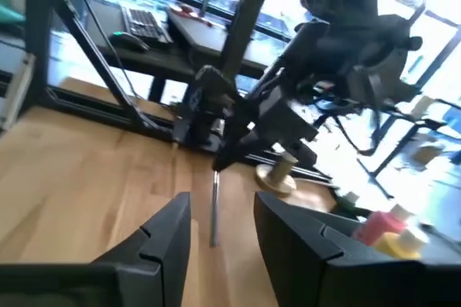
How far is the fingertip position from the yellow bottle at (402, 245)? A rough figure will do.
37 cm
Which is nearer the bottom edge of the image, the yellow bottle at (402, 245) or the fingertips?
the yellow bottle at (402, 245)
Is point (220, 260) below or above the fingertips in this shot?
below
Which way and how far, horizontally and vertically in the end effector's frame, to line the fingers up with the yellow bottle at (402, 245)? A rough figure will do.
right: 25 cm and down: 18 cm
